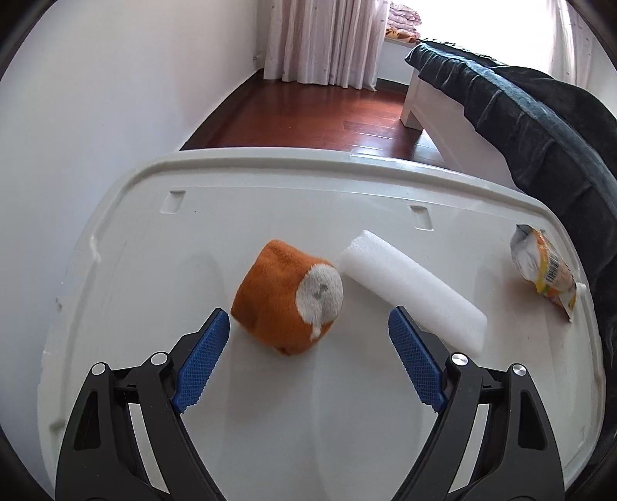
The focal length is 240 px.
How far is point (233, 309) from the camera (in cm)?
11.1
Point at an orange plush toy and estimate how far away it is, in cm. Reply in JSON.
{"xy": [287, 299], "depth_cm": 10.7}
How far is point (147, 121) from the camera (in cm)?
47.3
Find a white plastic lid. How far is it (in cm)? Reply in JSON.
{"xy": [154, 247], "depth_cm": 15.9}
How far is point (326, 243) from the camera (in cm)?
17.2
